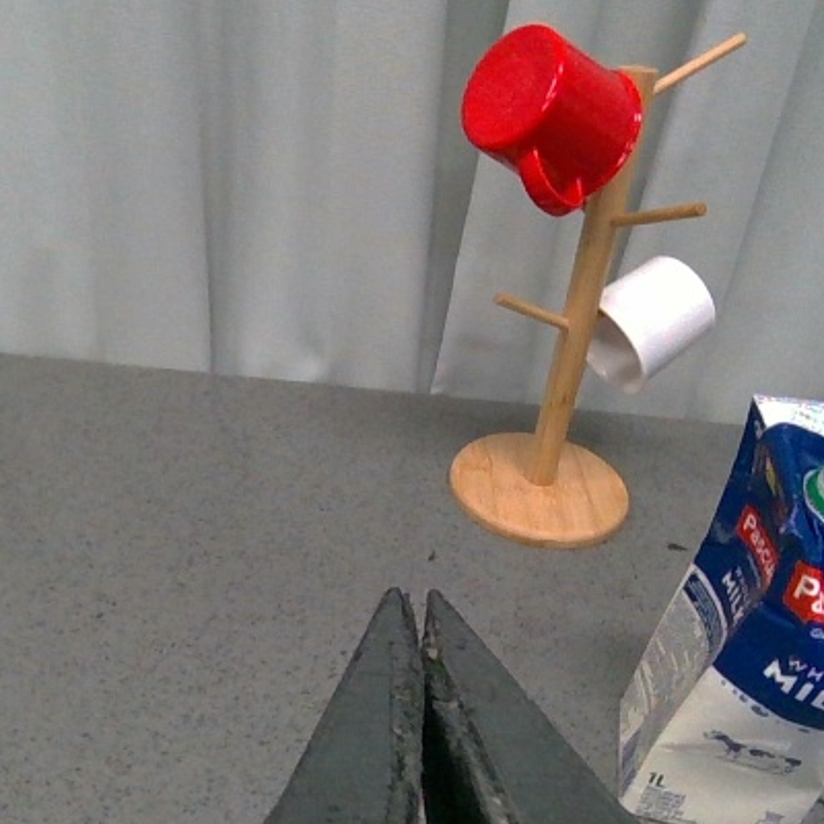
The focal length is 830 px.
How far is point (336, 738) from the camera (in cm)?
7.2
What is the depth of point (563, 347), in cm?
53.2
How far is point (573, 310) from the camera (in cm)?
51.4
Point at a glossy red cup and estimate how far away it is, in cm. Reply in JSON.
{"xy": [544, 110], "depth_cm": 39.6}
